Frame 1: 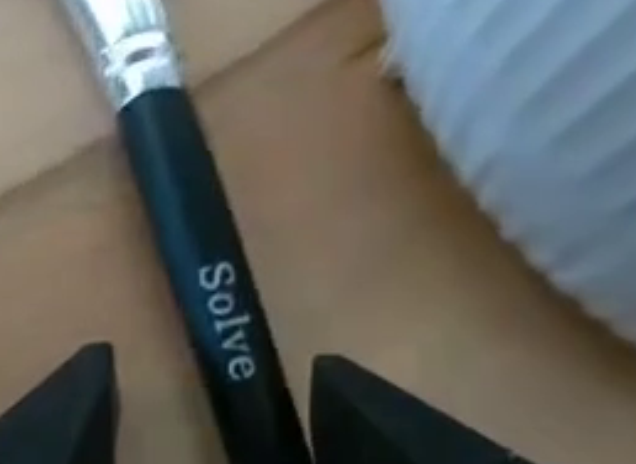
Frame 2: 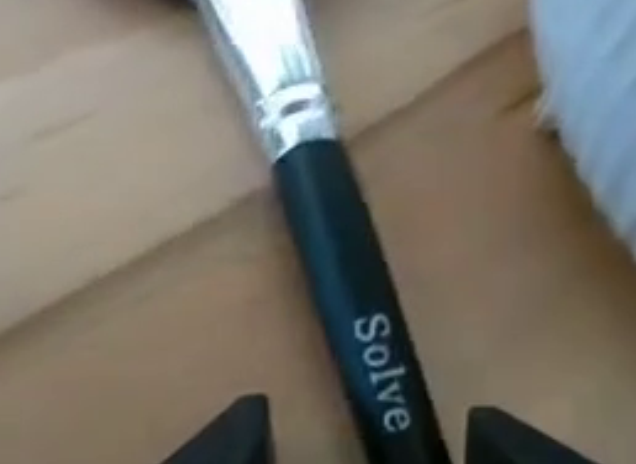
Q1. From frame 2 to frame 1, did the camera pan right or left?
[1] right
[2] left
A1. [1] right

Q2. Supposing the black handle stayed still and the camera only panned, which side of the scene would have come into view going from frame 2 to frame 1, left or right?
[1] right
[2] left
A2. [1] right

